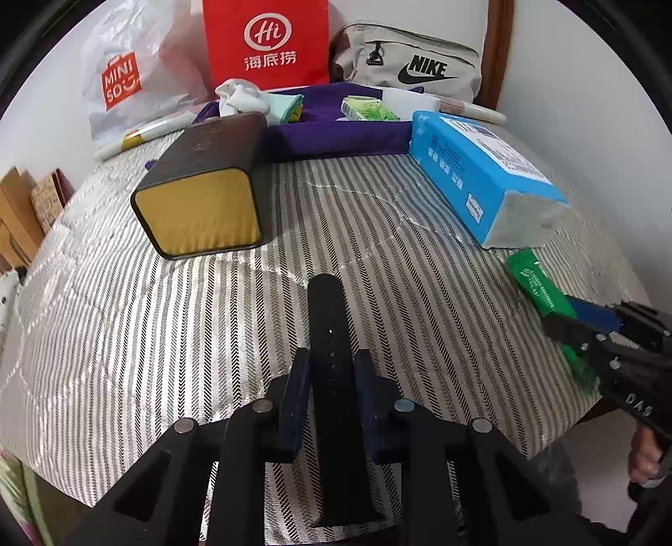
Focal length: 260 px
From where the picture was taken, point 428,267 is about 6.4 in away.
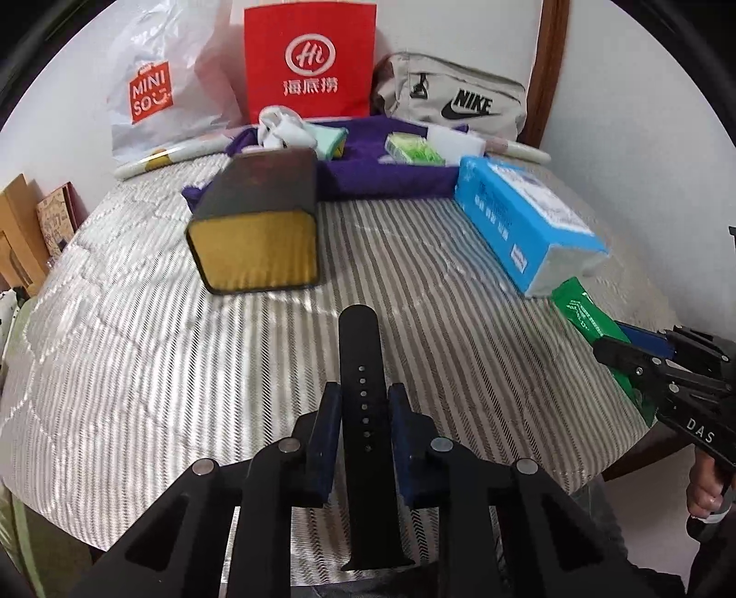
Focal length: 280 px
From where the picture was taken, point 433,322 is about 7.1 in away.
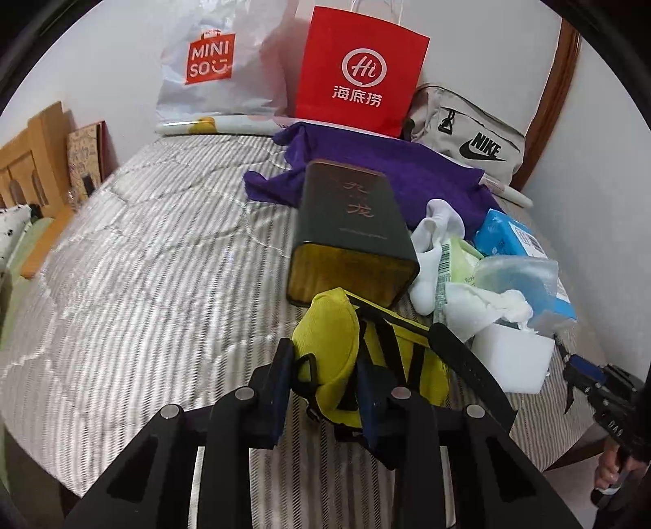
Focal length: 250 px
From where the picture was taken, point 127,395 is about 4.4 in away.
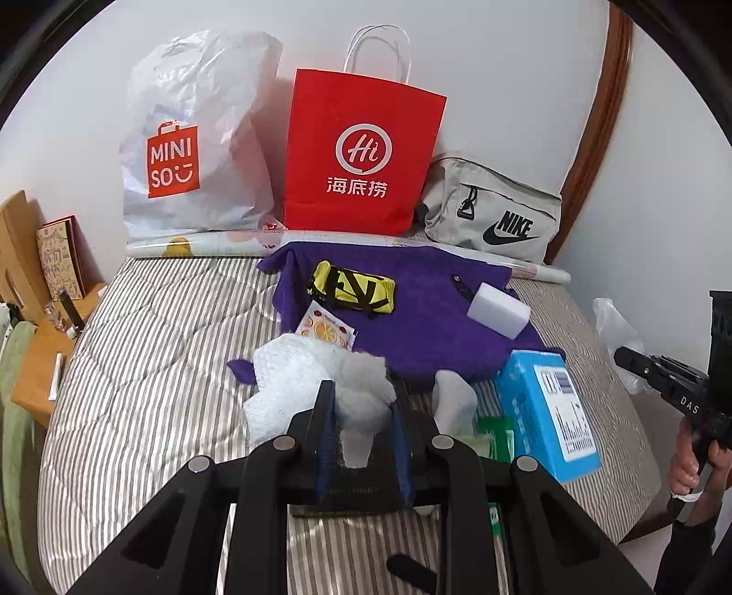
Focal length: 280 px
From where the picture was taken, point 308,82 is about 10.9 in away.
